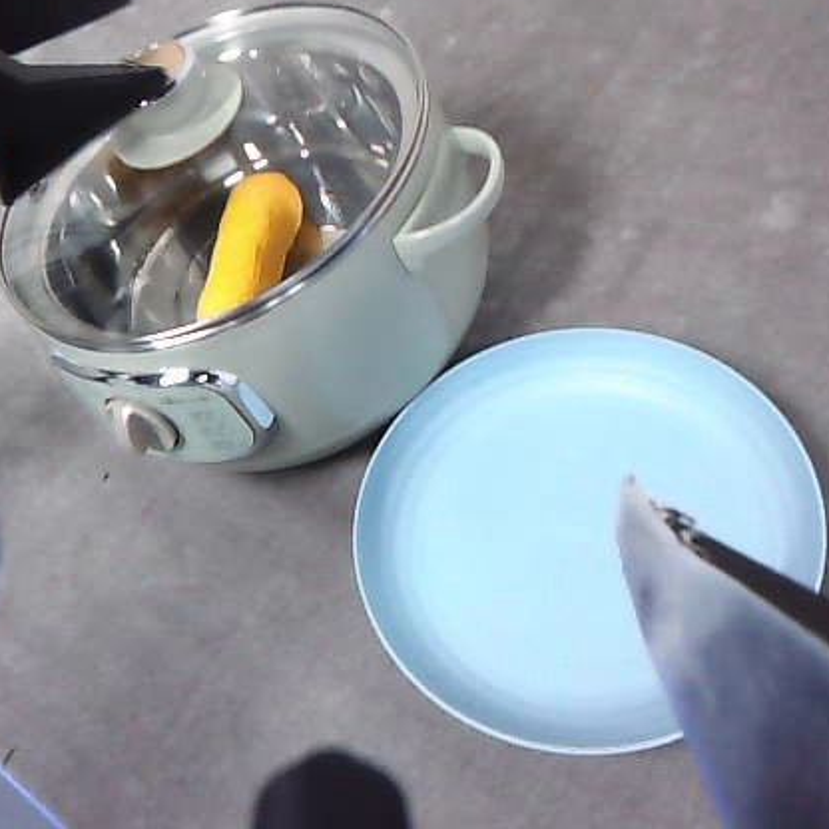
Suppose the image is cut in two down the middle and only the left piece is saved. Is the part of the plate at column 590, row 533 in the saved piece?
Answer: No.
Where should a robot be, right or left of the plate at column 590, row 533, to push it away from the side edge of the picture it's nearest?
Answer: Right.
